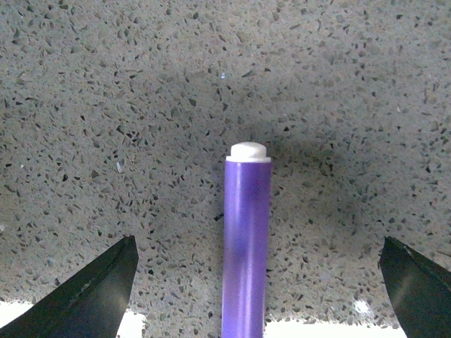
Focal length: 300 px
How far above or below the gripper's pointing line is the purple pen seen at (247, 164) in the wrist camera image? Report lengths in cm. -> Up: 2.6 centimeters
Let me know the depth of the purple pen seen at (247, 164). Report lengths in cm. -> About 9.8 centimeters
